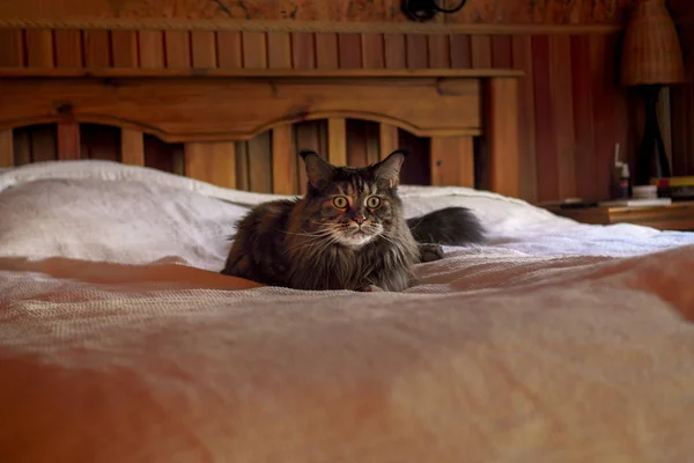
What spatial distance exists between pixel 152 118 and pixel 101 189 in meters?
0.61

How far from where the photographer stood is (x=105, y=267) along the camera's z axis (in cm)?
143

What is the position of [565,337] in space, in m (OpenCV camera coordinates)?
(0.16, 0.08, 0.50)

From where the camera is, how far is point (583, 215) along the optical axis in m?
2.71

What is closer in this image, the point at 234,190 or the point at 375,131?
the point at 234,190

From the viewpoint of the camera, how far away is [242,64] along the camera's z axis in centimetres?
272

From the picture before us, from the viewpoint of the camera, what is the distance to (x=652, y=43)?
2916 millimetres

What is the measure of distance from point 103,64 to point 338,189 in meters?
1.66

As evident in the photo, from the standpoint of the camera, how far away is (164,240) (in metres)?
1.84

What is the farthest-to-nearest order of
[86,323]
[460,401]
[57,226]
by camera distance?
[57,226], [86,323], [460,401]

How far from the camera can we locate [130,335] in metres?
0.54

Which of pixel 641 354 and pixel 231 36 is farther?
pixel 231 36

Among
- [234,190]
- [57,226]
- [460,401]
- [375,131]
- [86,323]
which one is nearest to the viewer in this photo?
[460,401]

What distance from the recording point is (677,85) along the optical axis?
10.4ft

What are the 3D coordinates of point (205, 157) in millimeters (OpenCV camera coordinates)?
(-523, -271, 2529)

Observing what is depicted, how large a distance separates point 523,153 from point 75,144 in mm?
1869

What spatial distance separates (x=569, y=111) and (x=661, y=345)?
2.82 m

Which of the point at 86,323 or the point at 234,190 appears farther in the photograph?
the point at 234,190

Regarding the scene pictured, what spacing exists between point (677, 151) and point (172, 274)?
2730 millimetres

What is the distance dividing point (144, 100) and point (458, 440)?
2.27 m

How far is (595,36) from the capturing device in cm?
314

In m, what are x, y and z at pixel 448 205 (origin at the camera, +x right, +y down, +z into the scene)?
(0.34, -0.09, 2.33)

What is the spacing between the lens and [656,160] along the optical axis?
3010 millimetres
